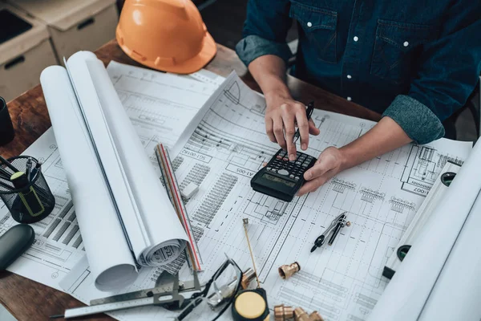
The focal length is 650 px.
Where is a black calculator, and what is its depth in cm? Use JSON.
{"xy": [282, 175], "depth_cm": 143.3}
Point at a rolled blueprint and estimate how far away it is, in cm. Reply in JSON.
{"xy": [113, 170], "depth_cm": 137.3}
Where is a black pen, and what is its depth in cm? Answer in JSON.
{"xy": [309, 115], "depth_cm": 152.6}
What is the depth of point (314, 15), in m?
1.66
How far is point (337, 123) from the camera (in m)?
1.61
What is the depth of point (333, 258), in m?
1.34
